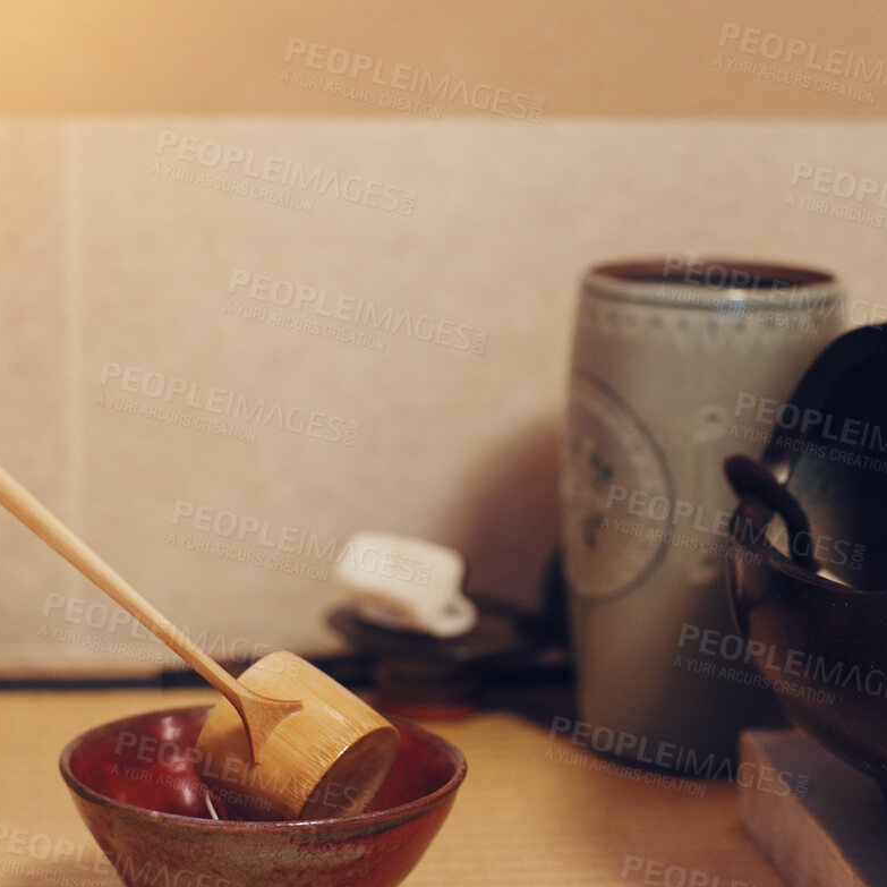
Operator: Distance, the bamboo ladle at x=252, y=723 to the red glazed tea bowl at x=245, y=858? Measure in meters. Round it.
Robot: Just about 0.06 m.
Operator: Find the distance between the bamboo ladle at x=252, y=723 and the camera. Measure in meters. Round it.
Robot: The depth is 0.70 m.
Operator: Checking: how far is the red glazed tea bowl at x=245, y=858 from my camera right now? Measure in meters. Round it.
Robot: That's 0.66 m.
